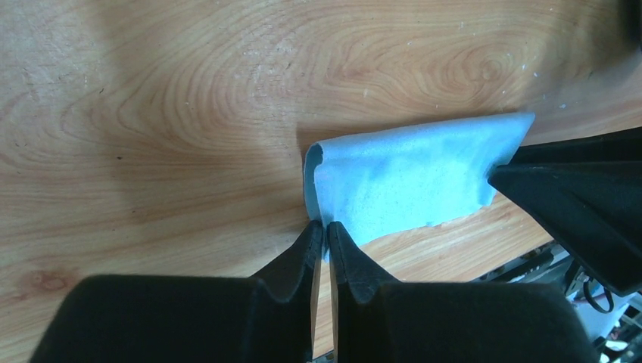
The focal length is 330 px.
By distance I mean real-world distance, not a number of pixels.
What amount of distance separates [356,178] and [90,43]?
10.2 cm

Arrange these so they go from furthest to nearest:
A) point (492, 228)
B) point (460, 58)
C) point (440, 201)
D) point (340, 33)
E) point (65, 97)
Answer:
point (492, 228), point (440, 201), point (460, 58), point (340, 33), point (65, 97)

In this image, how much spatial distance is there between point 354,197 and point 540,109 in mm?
137

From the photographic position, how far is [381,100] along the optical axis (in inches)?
5.41

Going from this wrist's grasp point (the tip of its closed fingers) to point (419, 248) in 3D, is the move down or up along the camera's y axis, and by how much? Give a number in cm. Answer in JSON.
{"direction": "down", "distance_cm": 2.1}

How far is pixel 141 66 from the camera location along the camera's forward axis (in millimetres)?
92

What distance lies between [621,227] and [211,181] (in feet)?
0.589

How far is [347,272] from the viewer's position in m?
0.086

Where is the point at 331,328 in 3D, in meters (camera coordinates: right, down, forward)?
(0.003, 0.087, 0.197)

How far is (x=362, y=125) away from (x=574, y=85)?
0.520ft

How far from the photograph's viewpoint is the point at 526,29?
0.159 m

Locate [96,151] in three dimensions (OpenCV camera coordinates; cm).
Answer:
(-6.9, -1.0, 9.6)

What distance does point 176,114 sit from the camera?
0.335 feet

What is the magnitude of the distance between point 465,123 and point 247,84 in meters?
0.107

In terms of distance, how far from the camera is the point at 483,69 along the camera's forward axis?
158 millimetres

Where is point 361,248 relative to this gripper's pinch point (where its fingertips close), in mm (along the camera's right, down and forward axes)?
(19, 16, 26)

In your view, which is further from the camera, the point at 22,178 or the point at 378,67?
the point at 378,67

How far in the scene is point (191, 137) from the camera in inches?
4.23

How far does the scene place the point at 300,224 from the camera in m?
0.148

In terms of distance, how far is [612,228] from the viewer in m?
0.148

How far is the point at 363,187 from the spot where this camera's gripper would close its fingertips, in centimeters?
2.5

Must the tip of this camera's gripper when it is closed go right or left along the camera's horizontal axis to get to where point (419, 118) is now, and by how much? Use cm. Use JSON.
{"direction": "right", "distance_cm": 4.4}

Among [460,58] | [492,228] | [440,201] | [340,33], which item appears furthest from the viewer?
[492,228]

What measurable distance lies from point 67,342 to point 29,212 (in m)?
0.092

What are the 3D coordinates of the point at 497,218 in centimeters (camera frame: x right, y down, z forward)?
(12.2, 2.4, 23.3)

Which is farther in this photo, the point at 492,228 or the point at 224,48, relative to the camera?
the point at 492,228

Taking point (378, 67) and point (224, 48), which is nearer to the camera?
point (224, 48)
